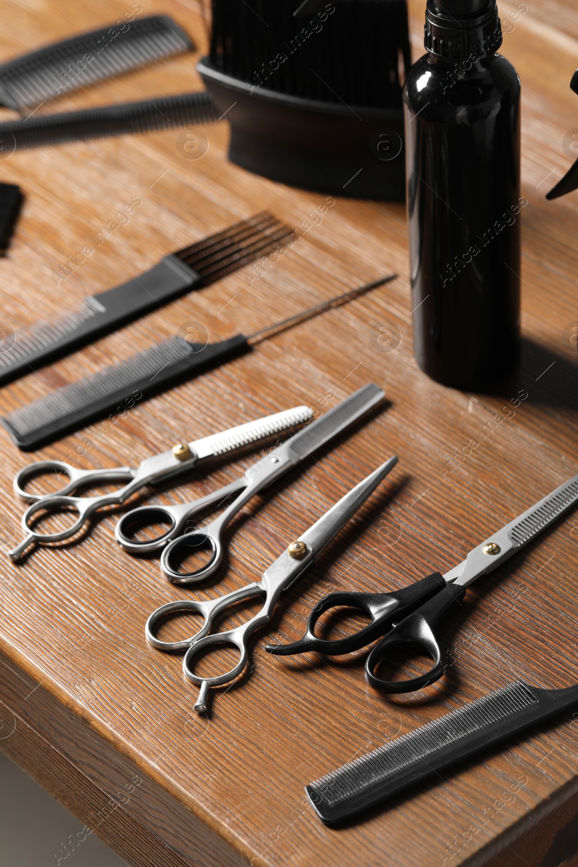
Question: From this photo, how wide is the scissor blade seen at (250, 432)?
Answer: Measured across, the scissor blade seen at (250, 432) comes to 1.0 cm.

Question: How much distance lies between the comb teeth seen at (422, 743) and the silver hairdressing scissors seen at (138, 477), point to point?
Answer: As the crow flies, the comb teeth seen at (422, 743) to the silver hairdressing scissors seen at (138, 477) is 19.5 cm.

Question: Which object lies further away from the lens, the scissor blade seen at (250, 432) or the comb teeth seen at (422, 743)?
Answer: Checking the scissor blade seen at (250, 432) against the comb teeth seen at (422, 743), the farther from the camera turns out to be the scissor blade.

